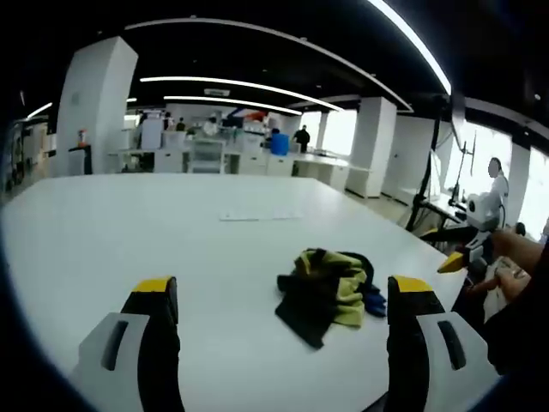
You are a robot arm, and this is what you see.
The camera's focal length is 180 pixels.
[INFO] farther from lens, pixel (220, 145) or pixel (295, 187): Pixel (220, 145).
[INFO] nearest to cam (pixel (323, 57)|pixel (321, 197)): Pixel (321, 197).
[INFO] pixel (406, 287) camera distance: 0.08 m.
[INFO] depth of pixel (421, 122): 3.46 m.
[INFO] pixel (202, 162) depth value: 2.14 m.
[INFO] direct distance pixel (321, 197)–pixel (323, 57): 3.12 m.
